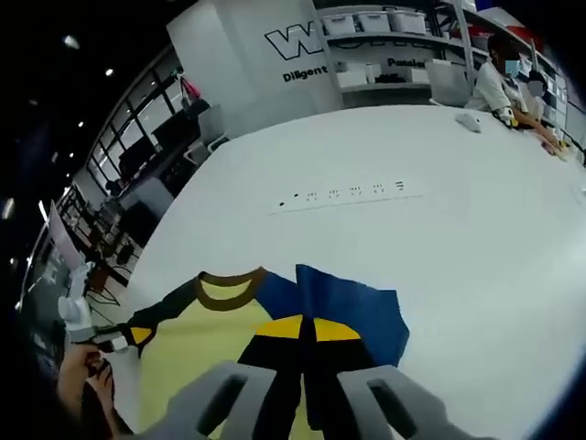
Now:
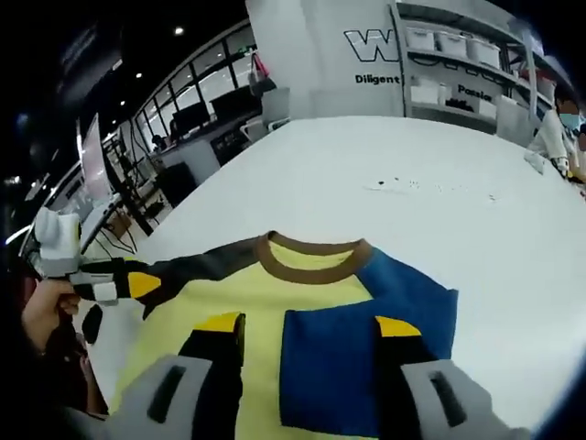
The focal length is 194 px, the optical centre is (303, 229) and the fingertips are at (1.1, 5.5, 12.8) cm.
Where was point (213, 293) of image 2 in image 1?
[175, 328]
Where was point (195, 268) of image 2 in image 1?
[161, 312]
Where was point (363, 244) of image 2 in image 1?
[259, 271]
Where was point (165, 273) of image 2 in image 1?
[146, 321]
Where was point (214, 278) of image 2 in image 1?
[173, 316]
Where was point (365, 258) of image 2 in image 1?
[259, 283]
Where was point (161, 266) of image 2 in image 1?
[140, 315]
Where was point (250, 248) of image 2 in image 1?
[191, 288]
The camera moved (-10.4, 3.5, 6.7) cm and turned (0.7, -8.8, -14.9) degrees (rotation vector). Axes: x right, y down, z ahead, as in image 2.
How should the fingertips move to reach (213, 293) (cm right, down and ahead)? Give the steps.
In image 1: (175, 328)
Lens distortion: too large to triangulate
Depth by eye ≈ 20.5 cm
Right of the camera ≈ -10.8 cm
Down from the camera ≈ 7.7 cm
From the fingertips = (right, down, depth) − fingertips = (-10.8, 7.7, 20.5) − (1.1, 5.5, 12.8) = (-11.9, 2.2, 7.7) cm
Between the fingers? no
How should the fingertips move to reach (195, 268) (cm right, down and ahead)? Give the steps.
In image 1: (161, 312)
Lens distortion: too large to triangulate
Depth by eye ≈ 22.7 cm
Right of the camera ≈ -14.6 cm
Down from the camera ≈ 5.2 cm
From the fingertips = (right, down, depth) − fingertips = (-14.6, 5.2, 22.7) − (1.1, 5.5, 12.8) = (-15.7, -0.3, 9.9) cm
Between the fingers? no
